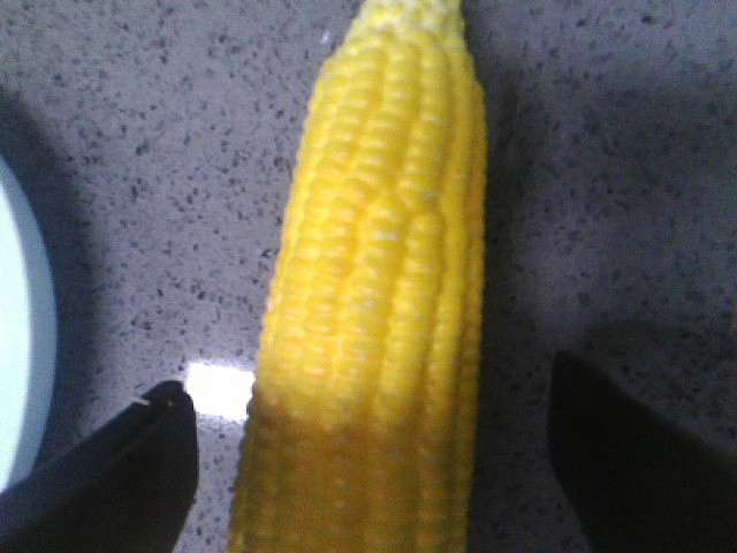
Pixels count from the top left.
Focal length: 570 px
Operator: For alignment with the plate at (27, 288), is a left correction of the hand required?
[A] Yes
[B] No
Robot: A
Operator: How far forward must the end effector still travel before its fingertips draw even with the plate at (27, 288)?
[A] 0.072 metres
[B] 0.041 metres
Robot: B
